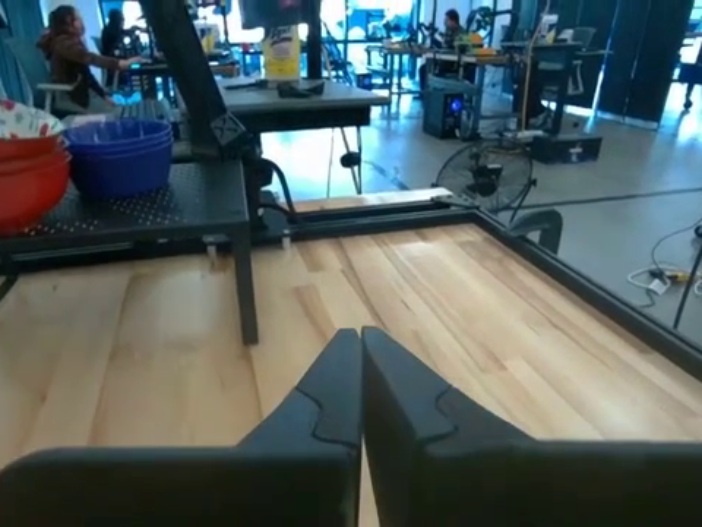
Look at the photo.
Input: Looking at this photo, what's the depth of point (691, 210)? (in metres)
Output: It's about 3.043 metres away.
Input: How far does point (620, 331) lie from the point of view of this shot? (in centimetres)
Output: I'd estimate 51.6 centimetres.
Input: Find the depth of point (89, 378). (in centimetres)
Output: 42.5 centimetres.
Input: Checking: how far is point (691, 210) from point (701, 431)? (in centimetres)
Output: Somewhere around 322.4 centimetres.
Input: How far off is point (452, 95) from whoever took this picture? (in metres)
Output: Roughly 4.309 metres.
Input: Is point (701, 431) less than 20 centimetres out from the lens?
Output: No
